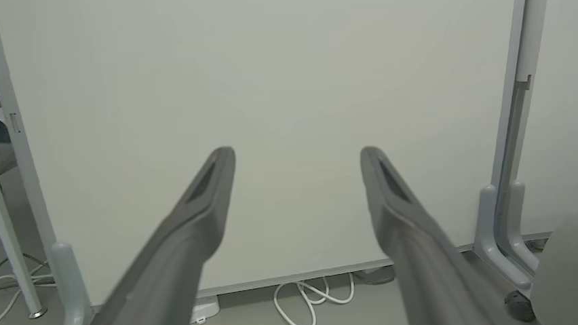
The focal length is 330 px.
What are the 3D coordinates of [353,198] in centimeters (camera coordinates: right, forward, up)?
(14.4, 74.0, -7.9)

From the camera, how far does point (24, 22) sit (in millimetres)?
536

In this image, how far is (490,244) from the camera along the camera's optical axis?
0.823m

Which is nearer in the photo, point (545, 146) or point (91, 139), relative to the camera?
point (91, 139)

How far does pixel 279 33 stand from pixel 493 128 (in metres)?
0.526

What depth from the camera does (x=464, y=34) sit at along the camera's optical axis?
2.075ft

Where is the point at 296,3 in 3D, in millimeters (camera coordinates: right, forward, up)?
(13, 575, 287)

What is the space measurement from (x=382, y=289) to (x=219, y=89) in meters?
0.620

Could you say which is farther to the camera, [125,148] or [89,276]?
[89,276]

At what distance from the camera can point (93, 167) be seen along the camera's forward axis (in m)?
0.643

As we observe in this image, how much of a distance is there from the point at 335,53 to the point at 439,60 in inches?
8.77

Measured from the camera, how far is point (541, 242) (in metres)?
0.874

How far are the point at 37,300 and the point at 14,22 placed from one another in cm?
66.6

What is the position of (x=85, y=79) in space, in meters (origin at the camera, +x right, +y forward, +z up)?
(-0.355, 0.581, 0.146)

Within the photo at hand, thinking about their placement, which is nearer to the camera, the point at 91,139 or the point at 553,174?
the point at 91,139

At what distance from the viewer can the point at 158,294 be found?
6.5 cm

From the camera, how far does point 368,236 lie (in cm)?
78.4

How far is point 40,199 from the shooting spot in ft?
2.146

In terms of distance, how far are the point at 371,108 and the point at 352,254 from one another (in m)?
0.353

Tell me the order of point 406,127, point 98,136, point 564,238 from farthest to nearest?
point 406,127, point 98,136, point 564,238

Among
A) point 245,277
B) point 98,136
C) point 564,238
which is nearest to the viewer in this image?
point 564,238

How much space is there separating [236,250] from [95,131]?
0.369 m

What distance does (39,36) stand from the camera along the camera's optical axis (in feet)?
1.796
